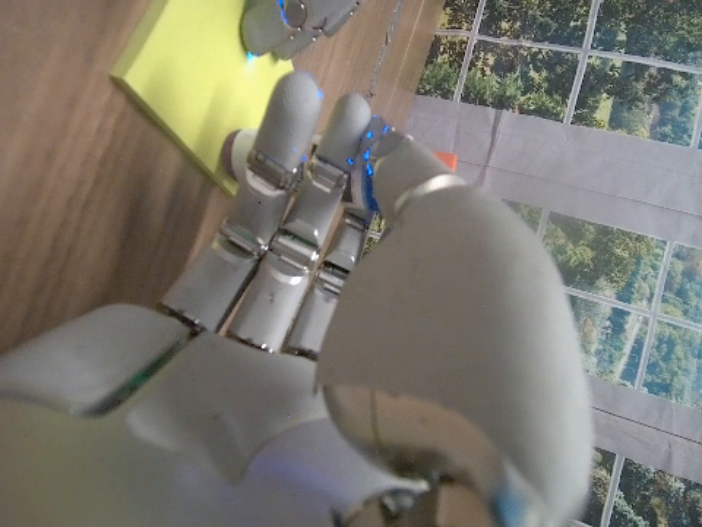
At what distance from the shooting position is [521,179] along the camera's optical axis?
22.00 inches

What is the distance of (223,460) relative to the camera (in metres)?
0.053

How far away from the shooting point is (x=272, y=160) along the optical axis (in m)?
0.103

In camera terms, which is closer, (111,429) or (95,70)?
(111,429)

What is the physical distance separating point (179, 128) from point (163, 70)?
0.018m

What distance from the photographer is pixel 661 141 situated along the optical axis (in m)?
0.523

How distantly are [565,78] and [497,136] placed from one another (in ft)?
0.492

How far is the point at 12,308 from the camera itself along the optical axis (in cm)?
9.6

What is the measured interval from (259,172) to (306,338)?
5.1 centimetres

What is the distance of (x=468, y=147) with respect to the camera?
1.921 ft

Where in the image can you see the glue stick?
[242,151]

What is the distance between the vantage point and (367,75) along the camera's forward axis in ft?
1.081

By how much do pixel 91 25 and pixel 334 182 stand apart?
0.076m

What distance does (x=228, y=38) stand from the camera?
0.450 feet

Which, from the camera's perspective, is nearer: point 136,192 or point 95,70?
point 95,70

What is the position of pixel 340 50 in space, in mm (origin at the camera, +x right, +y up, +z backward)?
(-7, 148, -252)

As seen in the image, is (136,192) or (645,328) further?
(645,328)

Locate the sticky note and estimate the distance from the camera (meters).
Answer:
[193,73], 0.126 meters

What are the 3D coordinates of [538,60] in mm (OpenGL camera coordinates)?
(341, 337, -584)
